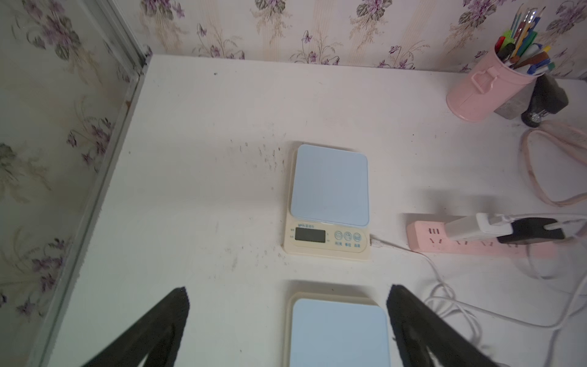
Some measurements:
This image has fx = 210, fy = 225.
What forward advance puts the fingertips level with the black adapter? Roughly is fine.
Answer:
16 cm
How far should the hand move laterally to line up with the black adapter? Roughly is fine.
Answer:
Right: 33 cm
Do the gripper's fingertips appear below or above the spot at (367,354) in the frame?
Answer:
Above
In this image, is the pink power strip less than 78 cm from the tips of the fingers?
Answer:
Yes
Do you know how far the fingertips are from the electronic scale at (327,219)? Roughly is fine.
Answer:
23 cm
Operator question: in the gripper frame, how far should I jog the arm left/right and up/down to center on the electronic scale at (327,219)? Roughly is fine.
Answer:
Right: 6 cm and down: 11 cm
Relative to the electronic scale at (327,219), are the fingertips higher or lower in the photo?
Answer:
Lower
